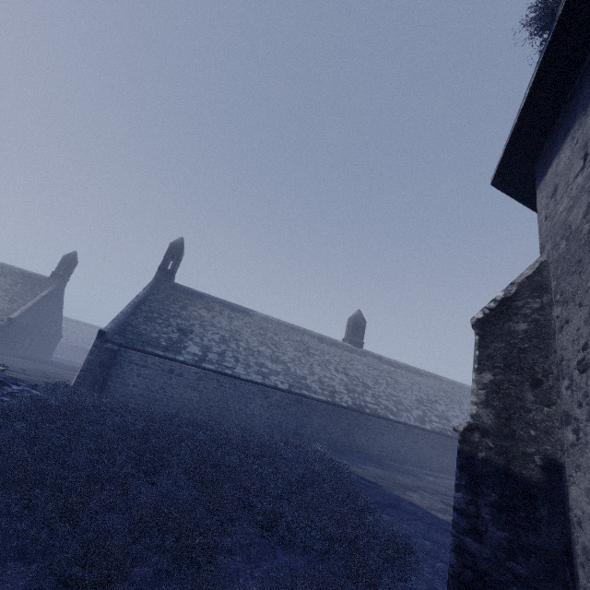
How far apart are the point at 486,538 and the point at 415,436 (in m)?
21.0

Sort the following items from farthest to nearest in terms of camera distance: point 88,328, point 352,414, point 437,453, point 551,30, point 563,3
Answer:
point 88,328
point 437,453
point 352,414
point 551,30
point 563,3

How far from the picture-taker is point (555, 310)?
4.34 metres

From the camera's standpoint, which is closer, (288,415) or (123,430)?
(123,430)

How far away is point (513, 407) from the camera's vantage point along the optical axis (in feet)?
14.3

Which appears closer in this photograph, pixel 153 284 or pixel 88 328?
pixel 153 284

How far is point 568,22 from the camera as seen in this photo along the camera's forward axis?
370 cm

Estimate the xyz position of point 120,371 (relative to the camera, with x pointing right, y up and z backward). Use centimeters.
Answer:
(-978, -431, -1652)

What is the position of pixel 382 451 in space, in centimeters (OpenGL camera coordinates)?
(626, -1122, -2119)

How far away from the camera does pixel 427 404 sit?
2631 cm

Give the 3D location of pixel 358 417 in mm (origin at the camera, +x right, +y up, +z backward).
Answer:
(4529, -8760, -21156)

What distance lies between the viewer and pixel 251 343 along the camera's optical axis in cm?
2231

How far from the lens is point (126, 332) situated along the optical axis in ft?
58.0

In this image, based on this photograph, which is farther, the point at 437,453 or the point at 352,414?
the point at 437,453

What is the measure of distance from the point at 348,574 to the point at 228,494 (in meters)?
2.02

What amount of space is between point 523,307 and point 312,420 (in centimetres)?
1737

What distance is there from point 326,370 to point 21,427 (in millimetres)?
19836

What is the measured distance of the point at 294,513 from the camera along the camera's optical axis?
15.8 feet

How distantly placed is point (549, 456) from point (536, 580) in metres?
1.41

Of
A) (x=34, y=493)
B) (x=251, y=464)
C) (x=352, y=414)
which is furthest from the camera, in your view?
(x=352, y=414)

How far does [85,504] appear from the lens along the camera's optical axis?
3291 mm

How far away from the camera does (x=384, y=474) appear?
1453 centimetres

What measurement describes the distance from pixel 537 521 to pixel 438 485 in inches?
579
